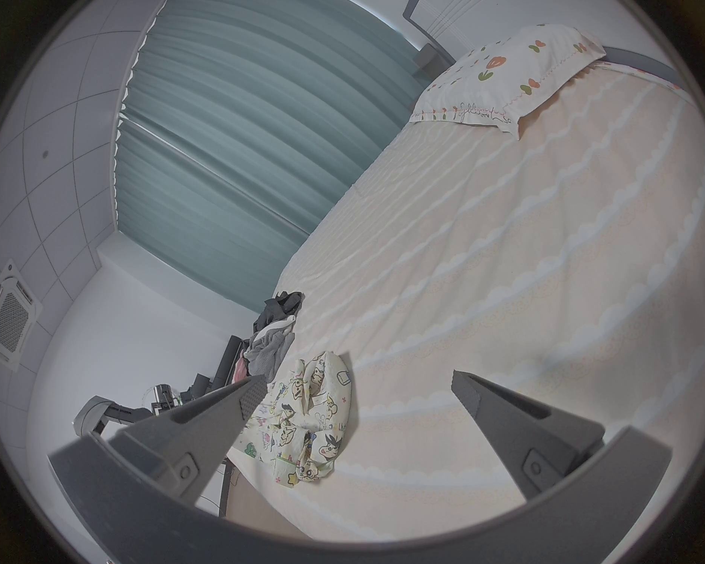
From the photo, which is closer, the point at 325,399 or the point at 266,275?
the point at 325,399

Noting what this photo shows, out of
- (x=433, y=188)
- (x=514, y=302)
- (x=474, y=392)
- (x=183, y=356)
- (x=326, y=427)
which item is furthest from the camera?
(x=183, y=356)

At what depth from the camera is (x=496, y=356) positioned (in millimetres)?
144

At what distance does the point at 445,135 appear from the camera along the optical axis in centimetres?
42.2

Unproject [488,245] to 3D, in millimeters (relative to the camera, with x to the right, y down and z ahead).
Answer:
(163, -44, 202)

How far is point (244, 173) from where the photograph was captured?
1349 millimetres

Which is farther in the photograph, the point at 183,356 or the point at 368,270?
the point at 183,356

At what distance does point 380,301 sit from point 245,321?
275.3cm

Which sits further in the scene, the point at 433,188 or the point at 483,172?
the point at 433,188

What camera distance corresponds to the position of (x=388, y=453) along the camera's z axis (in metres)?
0.171

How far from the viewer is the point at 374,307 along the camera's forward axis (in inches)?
13.09

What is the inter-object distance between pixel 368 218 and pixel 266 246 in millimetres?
1572

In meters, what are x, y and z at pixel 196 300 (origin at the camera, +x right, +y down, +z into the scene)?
(-2.099, 0.254, 2.167)

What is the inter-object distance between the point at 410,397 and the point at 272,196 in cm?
173.0

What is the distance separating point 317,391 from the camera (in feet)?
0.905

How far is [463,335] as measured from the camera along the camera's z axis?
18.3 cm

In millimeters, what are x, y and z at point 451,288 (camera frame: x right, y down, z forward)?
(122, 8, 223)

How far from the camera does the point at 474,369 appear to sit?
0.509 feet

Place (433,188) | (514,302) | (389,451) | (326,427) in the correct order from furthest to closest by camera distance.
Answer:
(433,188) > (326,427) > (389,451) > (514,302)

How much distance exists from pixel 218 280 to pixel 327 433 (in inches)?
103.56

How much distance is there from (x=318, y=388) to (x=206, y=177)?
6.430 feet

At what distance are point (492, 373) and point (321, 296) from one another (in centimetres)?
48.6

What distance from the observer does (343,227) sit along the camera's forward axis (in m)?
0.786
